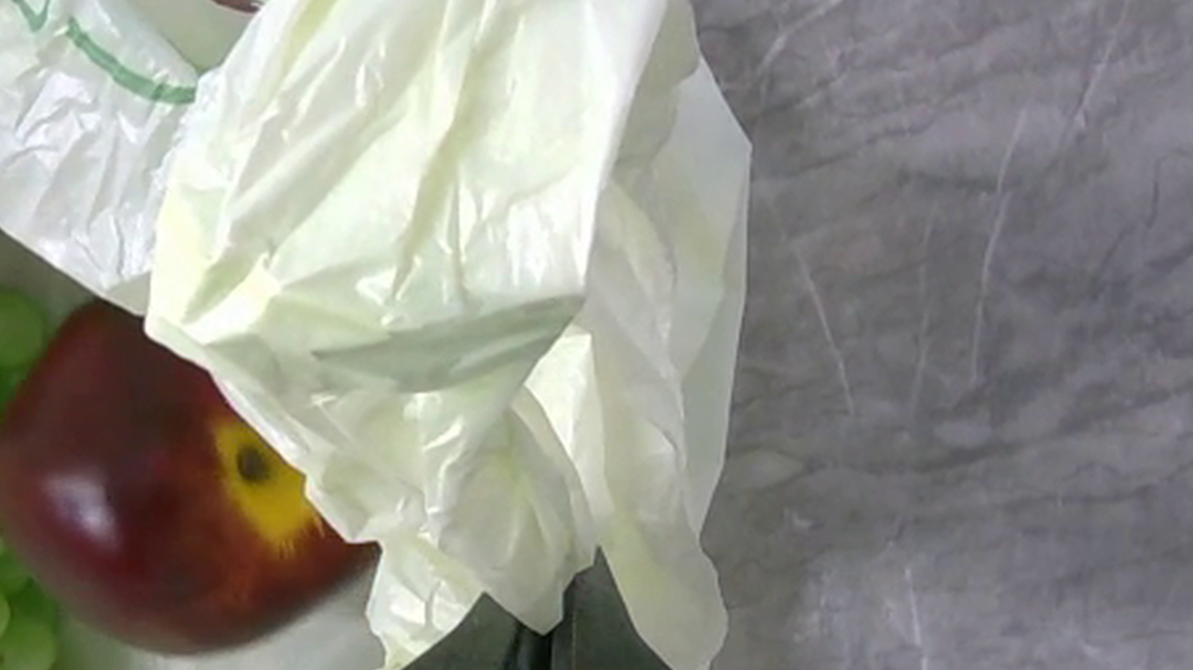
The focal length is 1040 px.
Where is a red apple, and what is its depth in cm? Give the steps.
Location: (138, 497)
Edge pixels: (29, 377), (267, 631)
Span in pixels = √((267 − 29)² + (631 − 377)²) = 348 px
True span ≈ 6.6 cm
Depth = focal length × true span ÷ span in pixels = 1040 × 6.6 ÷ 348 = 19.7 cm
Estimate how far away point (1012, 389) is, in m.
0.192
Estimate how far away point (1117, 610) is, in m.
0.191
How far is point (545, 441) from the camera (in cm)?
13.6
